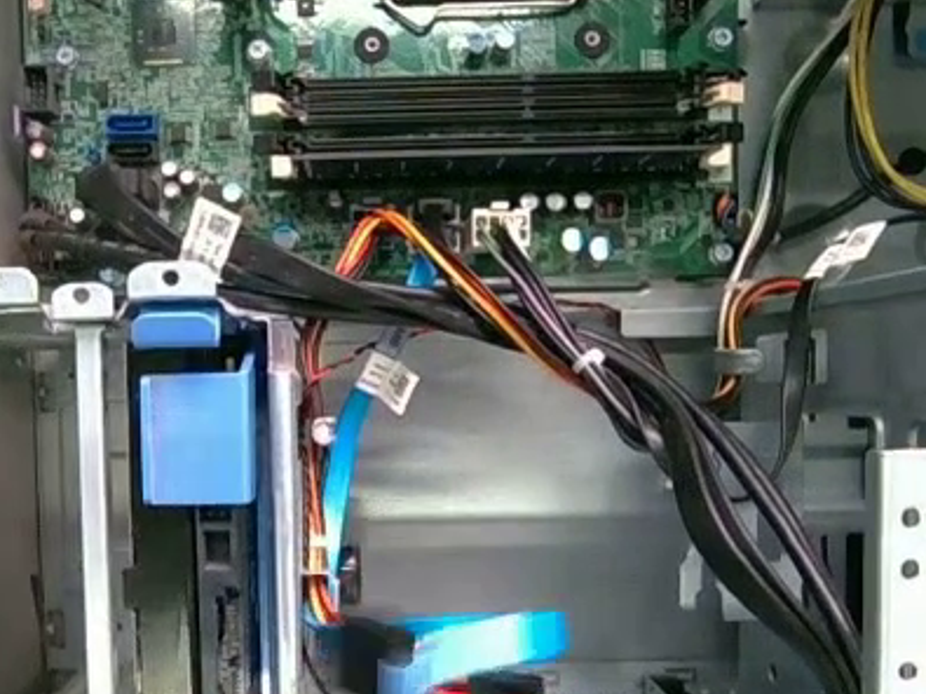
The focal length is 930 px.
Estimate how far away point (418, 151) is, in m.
0.292
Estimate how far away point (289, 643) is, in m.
0.198
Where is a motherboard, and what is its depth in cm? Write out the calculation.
Position in the image: (467, 48)
Edges: (26, 73), (734, 73)
Apparent size = 734 − 26 = 708 px
Actual size ≈ 23.7 cm
Depth = focal length × actual size / apparent size = 930 × 23.7 / 708 = 31.1 cm
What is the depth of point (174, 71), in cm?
31.8
